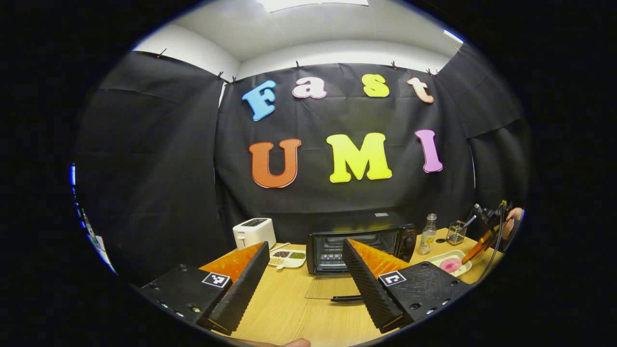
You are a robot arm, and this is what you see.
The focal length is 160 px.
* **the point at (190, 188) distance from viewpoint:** 62.5 centimetres.
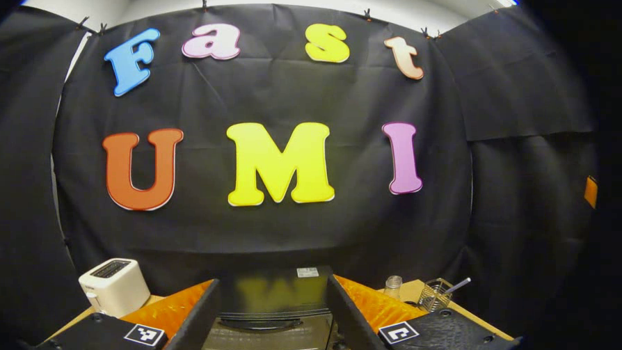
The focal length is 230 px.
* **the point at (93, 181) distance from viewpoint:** 47.4 centimetres.
